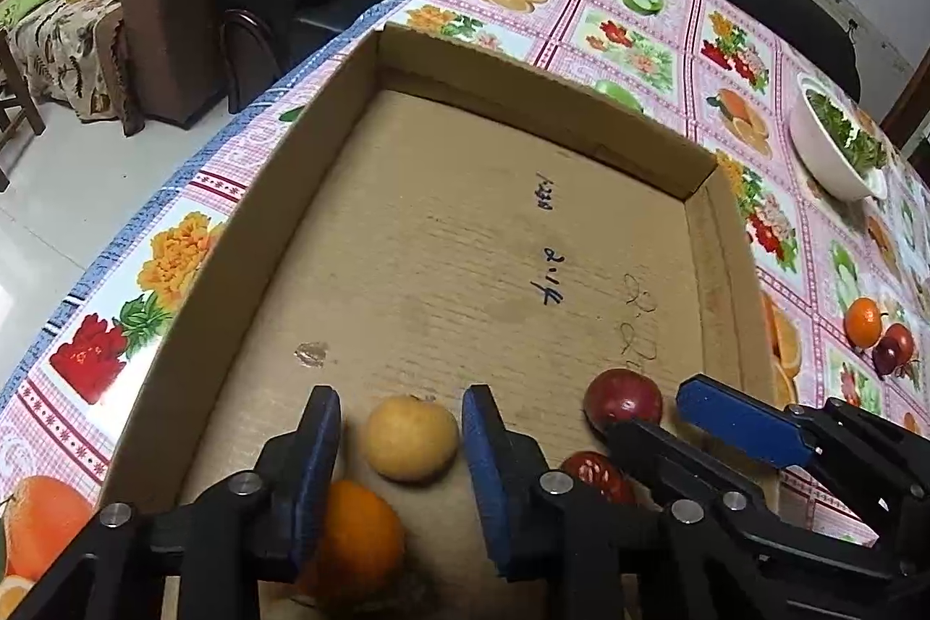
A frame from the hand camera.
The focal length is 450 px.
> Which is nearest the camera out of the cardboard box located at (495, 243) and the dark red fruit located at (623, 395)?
The dark red fruit is nearer.
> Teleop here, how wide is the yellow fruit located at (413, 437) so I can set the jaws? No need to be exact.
3 centimeters wide.
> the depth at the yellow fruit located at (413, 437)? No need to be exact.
12 centimeters or so.
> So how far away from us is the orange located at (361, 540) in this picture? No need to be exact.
Estimated at 9 centimeters.
